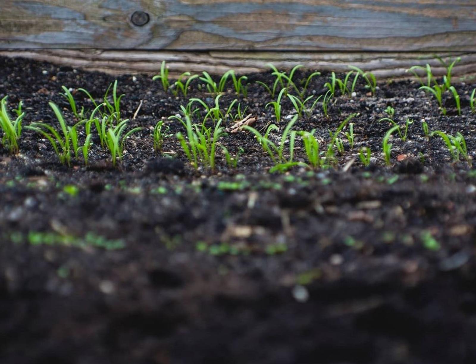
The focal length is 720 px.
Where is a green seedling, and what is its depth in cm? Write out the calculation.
Pixel: (56, 137)
Endpoints: (48, 103), (76, 158)
Size in the image = sqrt((76 - 48)**2 + (158 - 103)**2) = 62 px
Actual size ~ 4.8 cm
Depth = focal length * actual size / size in the image = 720 * 4.8 / 62 = 55.7 cm
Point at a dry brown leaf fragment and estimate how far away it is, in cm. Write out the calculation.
Pixel: (241, 124)
Endpoints: (226, 132), (255, 117)
Size in the image = sqrt((255 - 226)**2 + (132 - 117)**2) = 33 px
Actual size ~ 2.9 cm
Depth = focal length * actual size / size in the image = 720 * 2.9 / 33 = 63.3 cm
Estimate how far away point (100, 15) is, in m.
0.729
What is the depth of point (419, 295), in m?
0.383
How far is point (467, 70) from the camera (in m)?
0.746
